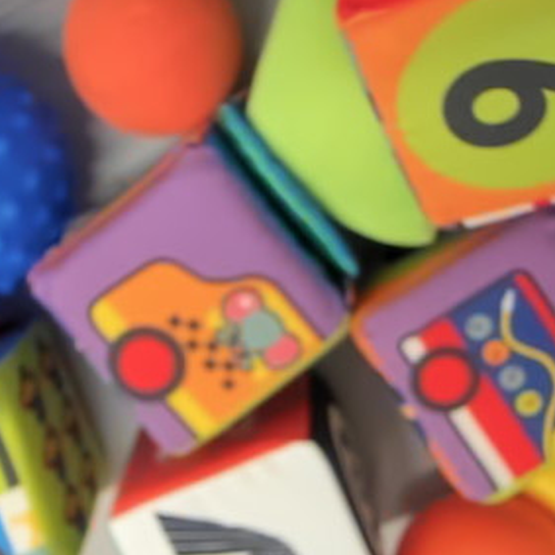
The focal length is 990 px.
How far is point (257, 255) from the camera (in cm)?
30.8
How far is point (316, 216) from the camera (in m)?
0.310
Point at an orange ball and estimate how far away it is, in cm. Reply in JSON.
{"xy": [151, 38], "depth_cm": 31.6}
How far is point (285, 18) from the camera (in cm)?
29.0
